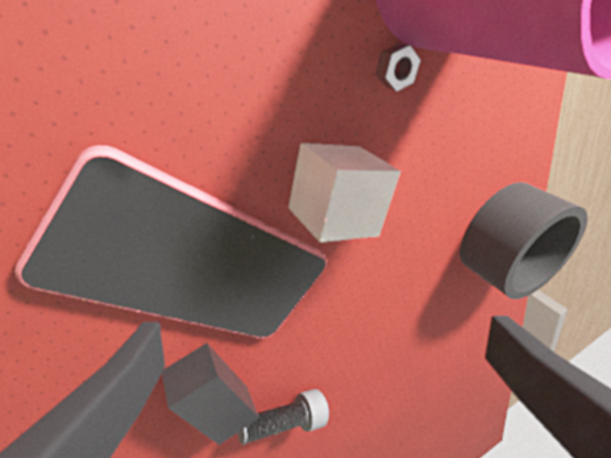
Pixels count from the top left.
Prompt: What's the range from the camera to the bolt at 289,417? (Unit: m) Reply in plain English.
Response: The distance from the camera to the bolt at 289,417 is 0.294 meters.

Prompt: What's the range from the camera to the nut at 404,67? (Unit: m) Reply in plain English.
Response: The distance from the camera to the nut at 404,67 is 0.194 meters.

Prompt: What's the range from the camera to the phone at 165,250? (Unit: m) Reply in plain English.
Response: The distance from the camera to the phone at 165,250 is 0.180 meters.

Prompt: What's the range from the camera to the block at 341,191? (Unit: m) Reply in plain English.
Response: The distance from the camera to the block at 341,191 is 0.172 meters.

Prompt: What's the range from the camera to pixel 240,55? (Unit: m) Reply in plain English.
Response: The distance from the camera to pixel 240,55 is 0.157 meters.

